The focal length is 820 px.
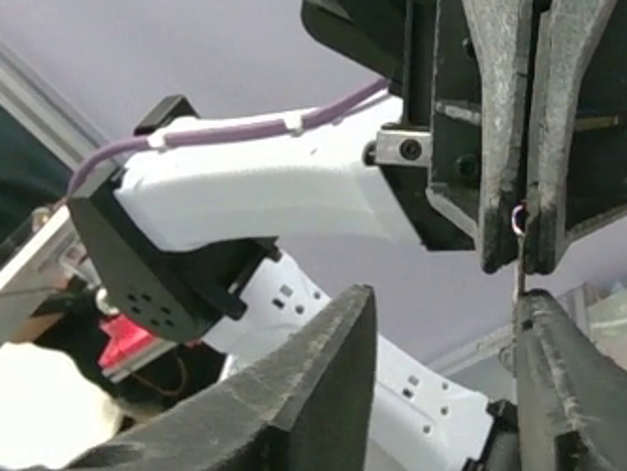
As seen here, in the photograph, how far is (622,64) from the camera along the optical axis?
19.2cm

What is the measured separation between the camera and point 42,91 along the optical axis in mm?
808

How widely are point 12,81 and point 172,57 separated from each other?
0.470 ft

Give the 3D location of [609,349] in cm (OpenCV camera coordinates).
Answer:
(28.2, 11.0, 75.1)

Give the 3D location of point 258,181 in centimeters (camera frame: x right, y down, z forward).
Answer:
(-2.5, -2.7, 41.4)

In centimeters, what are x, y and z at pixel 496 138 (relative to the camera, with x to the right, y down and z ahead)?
(3.4, -1.8, 14.9)

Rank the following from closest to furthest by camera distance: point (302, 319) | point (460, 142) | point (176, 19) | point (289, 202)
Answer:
1. point (460, 142)
2. point (289, 202)
3. point (302, 319)
4. point (176, 19)

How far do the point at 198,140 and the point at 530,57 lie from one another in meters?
0.313

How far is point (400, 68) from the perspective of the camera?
31.8 cm

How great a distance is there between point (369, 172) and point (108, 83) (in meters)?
0.499

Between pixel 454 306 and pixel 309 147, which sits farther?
pixel 454 306

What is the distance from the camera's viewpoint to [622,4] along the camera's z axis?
0.619ft

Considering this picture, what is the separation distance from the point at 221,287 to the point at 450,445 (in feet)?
0.599

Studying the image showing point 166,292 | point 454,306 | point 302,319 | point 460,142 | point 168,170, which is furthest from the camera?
point 454,306

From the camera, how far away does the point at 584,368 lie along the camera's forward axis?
9.8cm

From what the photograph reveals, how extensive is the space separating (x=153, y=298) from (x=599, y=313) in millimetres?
478

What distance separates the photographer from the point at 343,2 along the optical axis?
299 mm

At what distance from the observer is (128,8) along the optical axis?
0.751m

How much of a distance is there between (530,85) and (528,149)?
0.045 ft

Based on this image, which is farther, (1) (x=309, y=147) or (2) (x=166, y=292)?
(2) (x=166, y=292)

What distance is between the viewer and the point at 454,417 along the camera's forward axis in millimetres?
550

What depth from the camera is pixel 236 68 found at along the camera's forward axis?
76.5 cm

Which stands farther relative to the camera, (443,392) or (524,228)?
(443,392)
